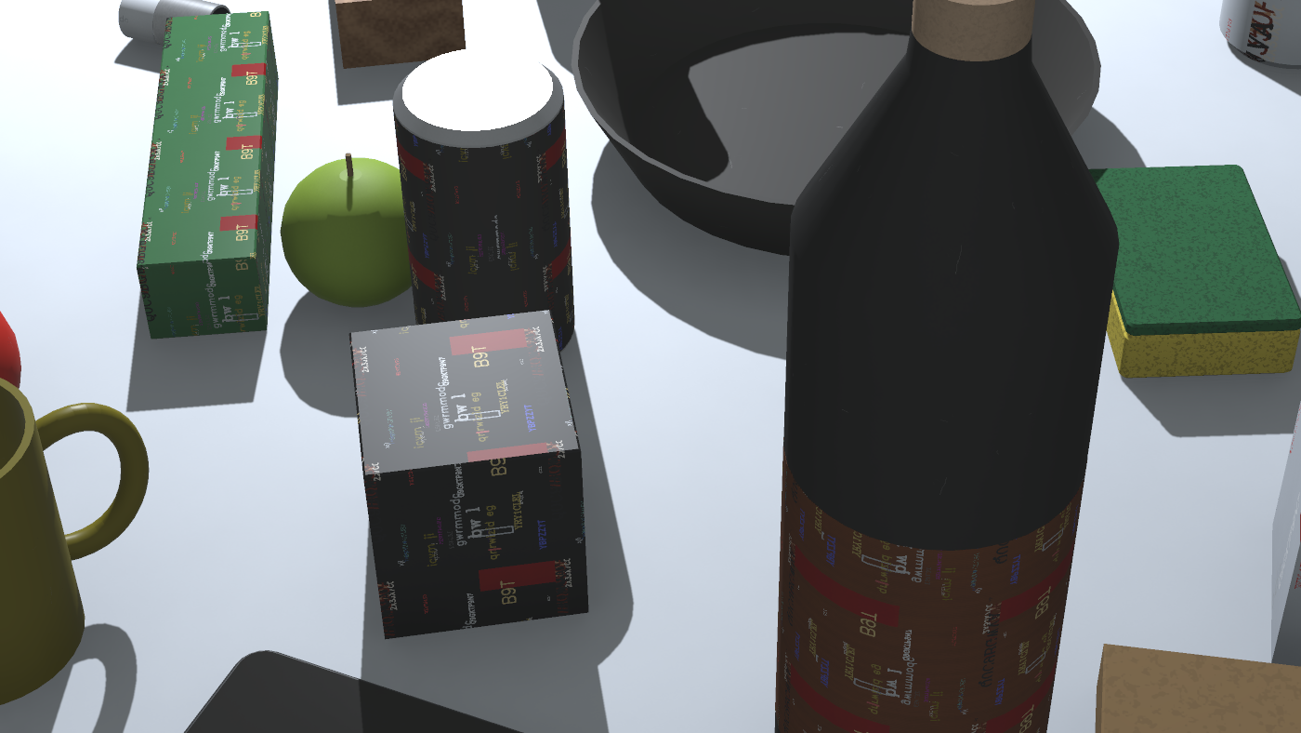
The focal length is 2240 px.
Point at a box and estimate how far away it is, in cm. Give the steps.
Location: (470, 473)
Edges: (455, 321), (490, 624)
Size in pixels = √((490 − 455)² + (624 − 321)²) = 305 px
True size ≈ 11.0 cm
Distance = focal length × true size ÷ size in pixels = 2240 × 11.0 ÷ 305 = 80.8 cm
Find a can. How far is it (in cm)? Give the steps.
Location: (485, 188)
Edges: (403, 205), (567, 197)
Size in pixels = √((567 − 403)² + (205 − 197)²) = 164 px
True size ≈ 6.4 cm
Distance = focal length × true size ÷ size in pixels = 2240 × 6.4 ÷ 164 = 87.4 cm
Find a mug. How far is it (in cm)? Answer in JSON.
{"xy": [40, 540], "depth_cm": 76.5}
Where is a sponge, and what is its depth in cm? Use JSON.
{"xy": [1195, 275], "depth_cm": 91.5}
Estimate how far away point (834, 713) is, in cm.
67.7
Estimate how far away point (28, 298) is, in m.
0.963
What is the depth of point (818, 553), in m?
0.644
